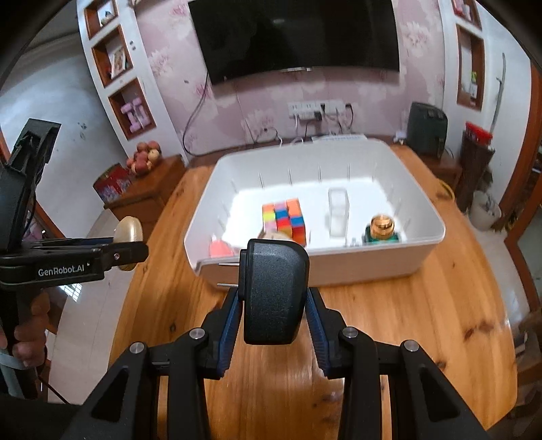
[INFO] the point at (337,143) compared to the point at (222,404), nearer: the point at (222,404)
[INFO] the point at (123,382) distance to camera: 44 mm
[INFO] the point at (337,143) to the point at (254,411) straight line: 412 mm
[INFO] the point at (378,178) or the point at (254,411) in front: the point at (254,411)
[INFO] shallower of the point at (371,304) and the point at (247,193): the point at (371,304)
[INFO] real distance the point at (371,304) to the point at (123,382): 253 mm
[INFO] estimated 3D distance, the point at (222,404) to the point at (378,178): 441 mm
